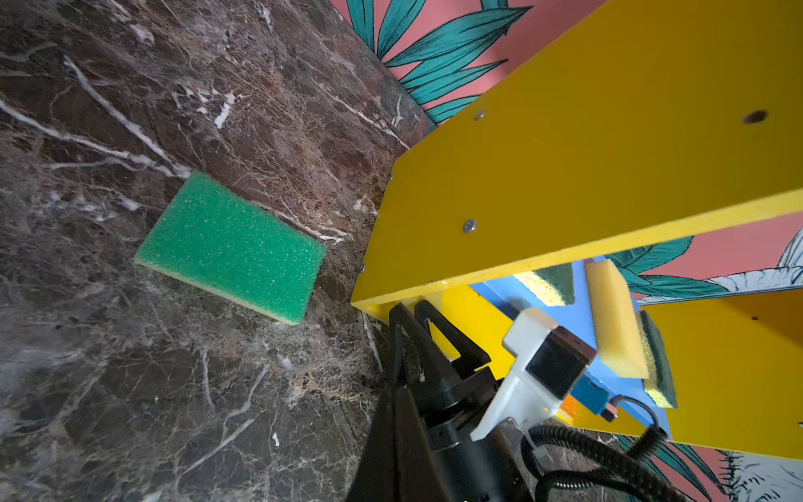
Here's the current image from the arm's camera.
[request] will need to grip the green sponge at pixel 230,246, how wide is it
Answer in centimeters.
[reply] ~6.9 centimeters
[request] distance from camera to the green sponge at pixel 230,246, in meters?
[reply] ~0.206 meters
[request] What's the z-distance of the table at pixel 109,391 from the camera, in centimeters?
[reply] ~16.3 centimeters
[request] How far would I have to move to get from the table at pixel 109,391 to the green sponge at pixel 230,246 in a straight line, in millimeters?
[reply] ~100 millimeters
